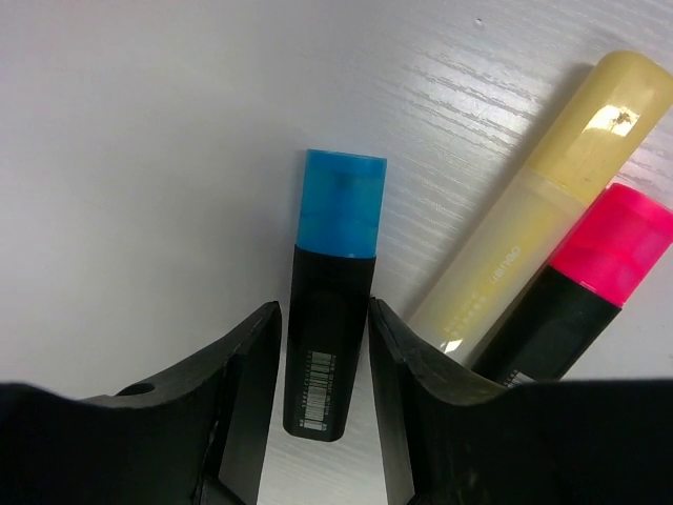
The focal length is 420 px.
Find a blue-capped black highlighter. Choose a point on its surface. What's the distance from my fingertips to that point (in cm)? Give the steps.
Where the fingertips would meet: at (324, 309), depth ≈ 14.9 cm
Blue-capped black highlighter: at (334, 263), depth ≈ 13.5 cm
Ahead = object depth - fingertip depth = 13.5 - 14.9 = -1.4 cm
Right of the fingertips ≈ 0.4 cm
Down from the fingertips ≈ -1.7 cm
Total distance = √(ahead² + right² + down²) = √((-1.4)² + 0.4² + (-1.7)²) = 2.2 cm
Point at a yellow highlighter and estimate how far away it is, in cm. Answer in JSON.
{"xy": [547, 210], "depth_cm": 12.9}
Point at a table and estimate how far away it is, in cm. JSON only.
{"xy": [126, 158], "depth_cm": 14.8}
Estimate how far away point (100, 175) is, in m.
0.150
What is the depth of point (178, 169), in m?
0.147
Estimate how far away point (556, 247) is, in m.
0.138
